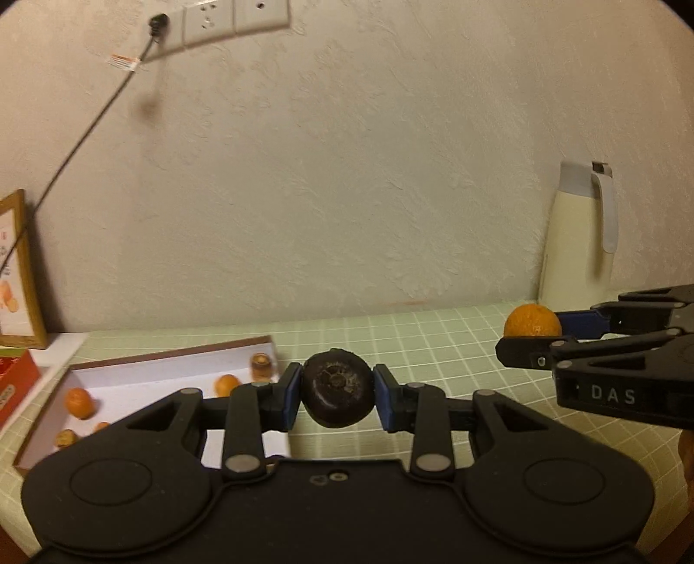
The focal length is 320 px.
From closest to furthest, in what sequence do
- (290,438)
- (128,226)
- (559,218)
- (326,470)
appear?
(326,470) → (290,438) → (559,218) → (128,226)

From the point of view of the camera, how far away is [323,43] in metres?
0.39

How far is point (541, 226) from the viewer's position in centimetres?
51.7

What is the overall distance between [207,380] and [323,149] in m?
0.38

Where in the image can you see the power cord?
(106, 111)

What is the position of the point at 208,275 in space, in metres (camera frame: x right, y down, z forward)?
(-0.232, -0.033, 0.535)

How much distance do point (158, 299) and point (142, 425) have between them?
55.7 centimetres

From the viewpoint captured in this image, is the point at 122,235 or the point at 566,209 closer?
the point at 566,209

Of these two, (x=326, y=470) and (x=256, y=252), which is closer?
(x=326, y=470)

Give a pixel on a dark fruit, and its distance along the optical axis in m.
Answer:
(337, 393), 0.136 m

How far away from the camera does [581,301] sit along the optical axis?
42.3cm

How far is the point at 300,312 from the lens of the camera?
569 millimetres

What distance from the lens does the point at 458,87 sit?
42.2 cm

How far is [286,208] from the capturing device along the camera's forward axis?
497 mm

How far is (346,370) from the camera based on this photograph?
14.5cm

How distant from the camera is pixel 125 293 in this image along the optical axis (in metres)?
0.54

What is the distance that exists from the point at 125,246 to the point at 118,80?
1.053 feet

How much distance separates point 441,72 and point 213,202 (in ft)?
1.41

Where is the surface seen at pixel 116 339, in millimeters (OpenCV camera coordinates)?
(-428, 86, 505)
